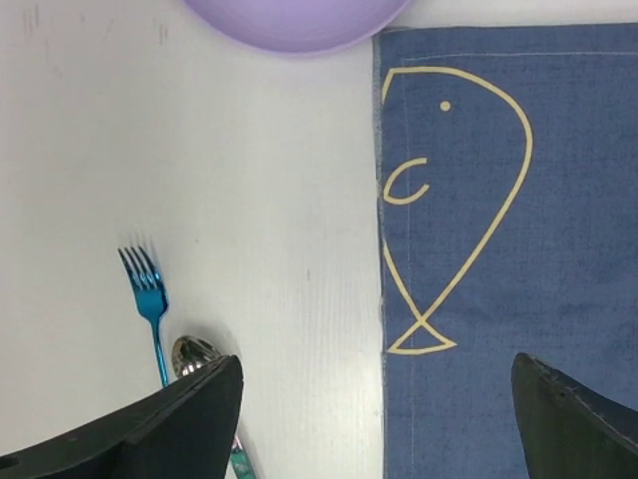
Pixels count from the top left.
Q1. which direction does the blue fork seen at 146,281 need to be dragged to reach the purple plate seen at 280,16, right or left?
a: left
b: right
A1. b

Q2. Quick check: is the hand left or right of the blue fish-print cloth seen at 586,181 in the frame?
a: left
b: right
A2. a

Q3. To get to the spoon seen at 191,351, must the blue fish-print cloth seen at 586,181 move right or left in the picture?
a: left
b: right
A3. a

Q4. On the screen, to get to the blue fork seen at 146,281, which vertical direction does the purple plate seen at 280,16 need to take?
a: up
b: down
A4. b

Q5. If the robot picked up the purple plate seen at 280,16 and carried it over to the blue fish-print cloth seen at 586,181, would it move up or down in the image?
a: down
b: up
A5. a

